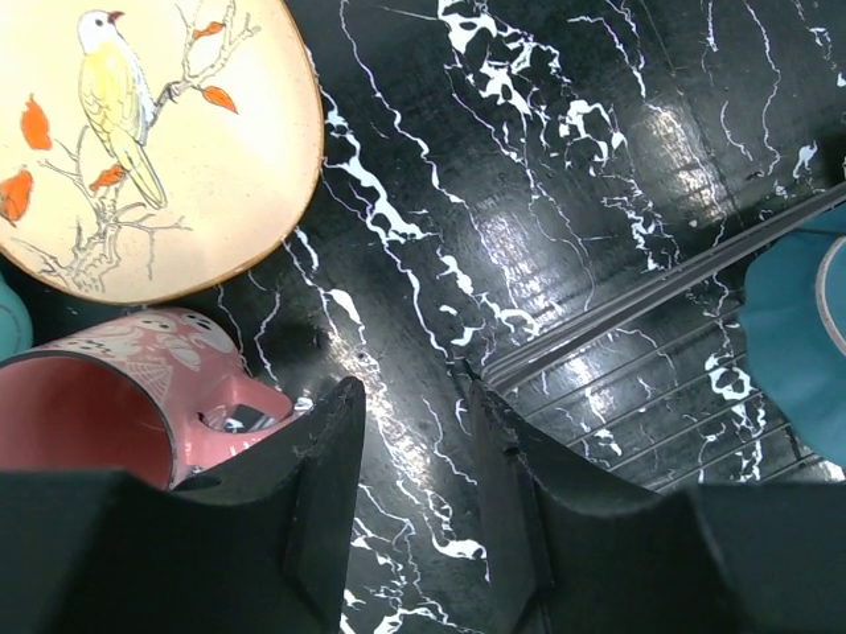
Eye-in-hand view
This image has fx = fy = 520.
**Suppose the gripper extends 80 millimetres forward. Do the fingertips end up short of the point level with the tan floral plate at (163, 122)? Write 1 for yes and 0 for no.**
1

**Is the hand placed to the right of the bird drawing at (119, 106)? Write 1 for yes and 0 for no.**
1

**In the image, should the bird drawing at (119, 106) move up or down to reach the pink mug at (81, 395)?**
down

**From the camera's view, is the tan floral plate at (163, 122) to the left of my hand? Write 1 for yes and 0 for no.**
1

